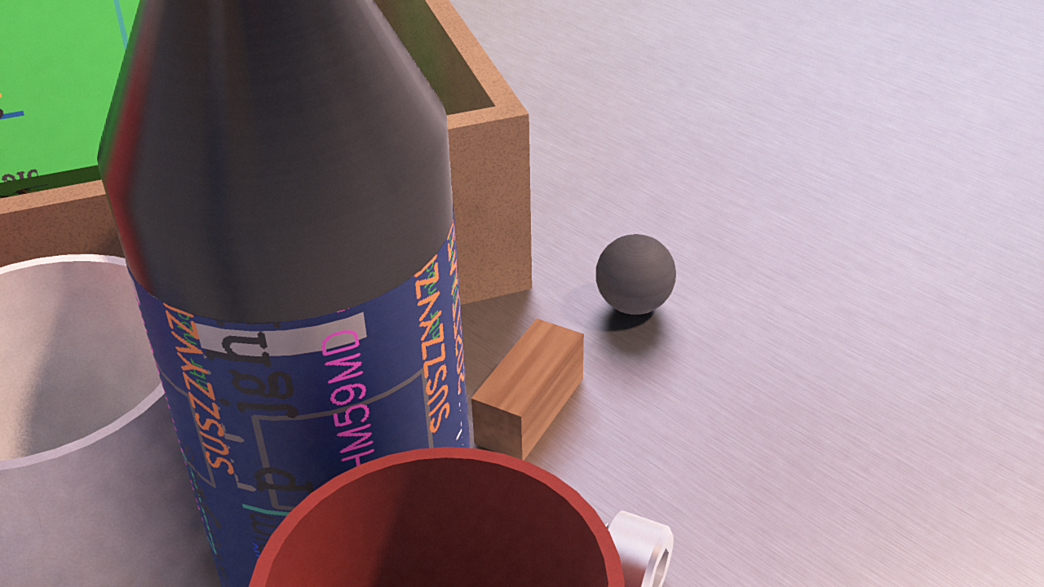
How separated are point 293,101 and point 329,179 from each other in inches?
0.59

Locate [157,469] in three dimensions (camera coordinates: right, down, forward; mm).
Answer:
(-90, 43, 281)

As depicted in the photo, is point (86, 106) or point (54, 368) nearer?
point (54, 368)

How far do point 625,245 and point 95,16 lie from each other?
0.683 feet

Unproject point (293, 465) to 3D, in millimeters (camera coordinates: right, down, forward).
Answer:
(-48, 36, 238)

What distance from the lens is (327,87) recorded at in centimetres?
20.0

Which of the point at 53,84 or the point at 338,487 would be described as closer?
the point at 338,487

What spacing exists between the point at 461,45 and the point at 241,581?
0.740 ft

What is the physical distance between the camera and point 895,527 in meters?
0.337

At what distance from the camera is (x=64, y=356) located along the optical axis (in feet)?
1.107

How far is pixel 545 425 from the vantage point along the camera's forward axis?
14.54 inches

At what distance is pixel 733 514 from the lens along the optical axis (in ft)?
1.122

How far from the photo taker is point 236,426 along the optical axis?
23.3 cm

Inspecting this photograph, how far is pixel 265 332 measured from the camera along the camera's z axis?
0.706ft

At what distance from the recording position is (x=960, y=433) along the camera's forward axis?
0.366 m

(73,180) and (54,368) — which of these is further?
(73,180)

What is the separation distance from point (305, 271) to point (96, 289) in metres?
0.142
